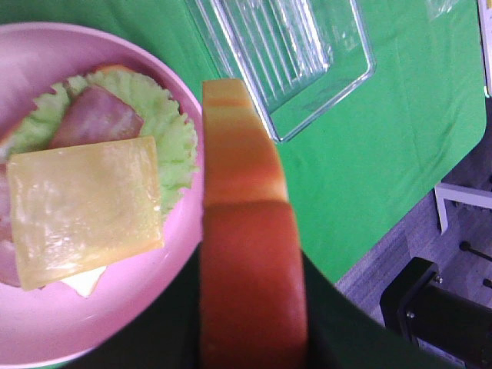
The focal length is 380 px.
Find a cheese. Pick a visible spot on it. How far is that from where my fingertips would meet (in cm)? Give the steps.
Where the fingertips would meet: at (244, 267), depth ≈ 12.1 cm
Cheese: at (86, 200), depth ≈ 23.5 cm
Forward = object depth − fingertip depth = 23.5 − 12.1 = 11.4 cm
Right of the fingertips ≈ -9.7 cm
Down from the fingertips ≈ -1.2 cm
Straight-line distance = √(forward² + right² + down²) = √(11.4² + (-9.7)² + (-1.2)²) = 15.0 cm
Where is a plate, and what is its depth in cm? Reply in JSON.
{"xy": [50, 326], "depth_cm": 25.0}
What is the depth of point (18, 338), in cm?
23.6
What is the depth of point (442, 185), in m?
1.861
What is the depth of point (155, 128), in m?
0.258
